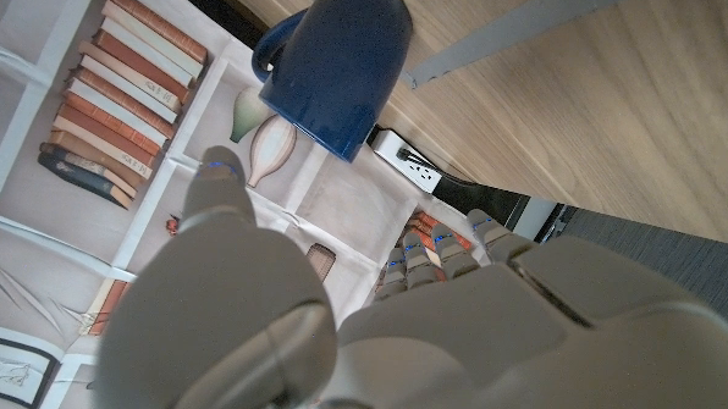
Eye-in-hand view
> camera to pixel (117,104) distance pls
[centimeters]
Roughly 40.2 centimeters.
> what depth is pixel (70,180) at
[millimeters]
Roughly 407 millimeters.
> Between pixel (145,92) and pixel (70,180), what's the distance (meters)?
Roughly 0.164 meters.
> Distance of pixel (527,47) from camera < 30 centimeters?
Yes.
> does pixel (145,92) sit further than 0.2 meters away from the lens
Yes.
